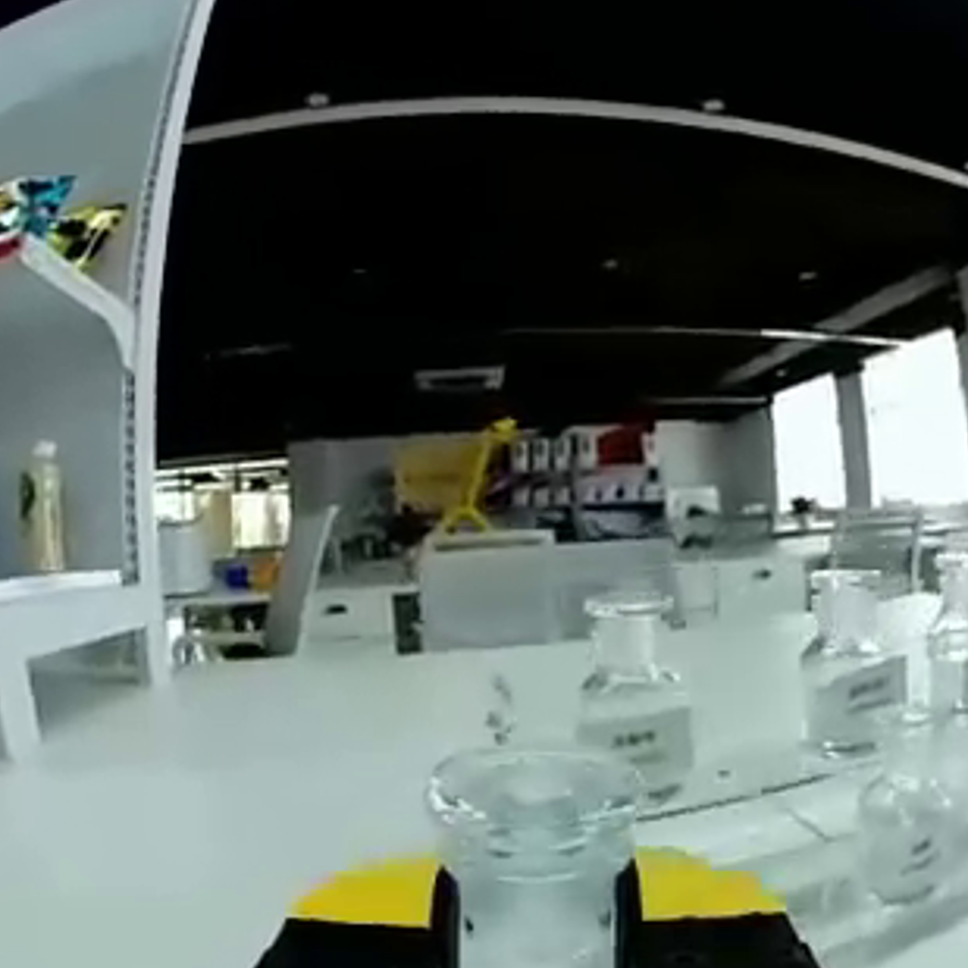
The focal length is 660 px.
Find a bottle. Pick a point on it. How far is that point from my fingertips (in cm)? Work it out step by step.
Where the fingertips would meet: at (517, 784), depth ≈ 12.4 cm
Bottle: at (631, 700), depth ≈ 25.9 cm
Forward = object depth − fingertip depth = 25.9 − 12.4 = 13.5 cm
Right of the fingertips ≈ 4.3 cm
Down from the fingertips ≈ 1.8 cm
Straight-line distance = √(forward² + right² + down²) = √(13.5² + 4.3² + 1.8²) = 14.3 cm
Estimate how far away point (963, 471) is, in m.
4.239
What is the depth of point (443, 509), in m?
2.655
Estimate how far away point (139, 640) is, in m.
0.799
